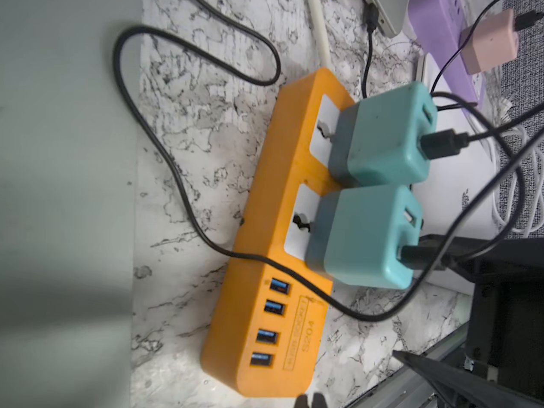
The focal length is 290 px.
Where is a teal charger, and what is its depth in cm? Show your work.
Position in the image: (367, 220)
Endpoints: (310, 225), (418, 241)
Size in the image = √((418 - 310)² + (241 - 225)²) = 109 px
Actual size ≈ 5.0 cm
Depth = focal length · actual size / size in the image = 290 · 5.0 / 109 = 13.3 cm
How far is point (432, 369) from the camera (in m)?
0.16
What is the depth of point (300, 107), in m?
0.15
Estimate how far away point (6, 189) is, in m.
0.08
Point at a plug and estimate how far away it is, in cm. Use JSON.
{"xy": [444, 143], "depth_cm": 12.1}
